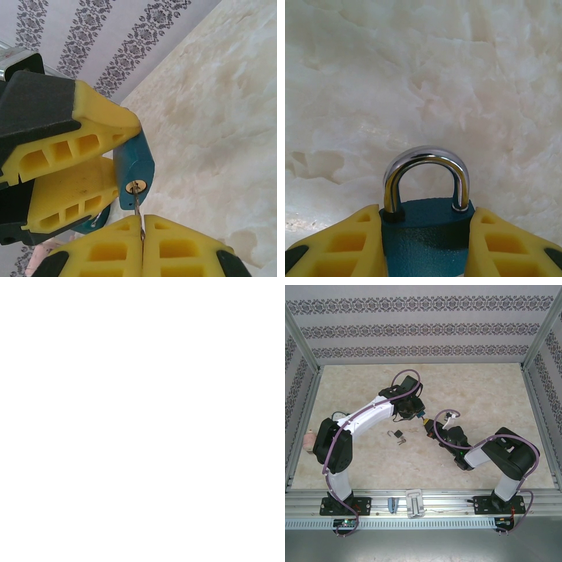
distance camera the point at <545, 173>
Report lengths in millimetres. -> 339
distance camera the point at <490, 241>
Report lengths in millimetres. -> 72
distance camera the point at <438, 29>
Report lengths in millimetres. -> 206
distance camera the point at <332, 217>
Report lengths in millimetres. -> 199
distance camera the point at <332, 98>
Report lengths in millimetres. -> 178
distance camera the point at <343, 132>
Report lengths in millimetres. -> 188
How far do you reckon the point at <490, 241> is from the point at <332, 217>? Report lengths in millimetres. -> 168
